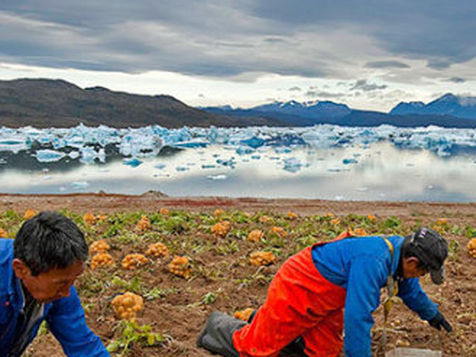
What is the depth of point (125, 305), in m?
6.457
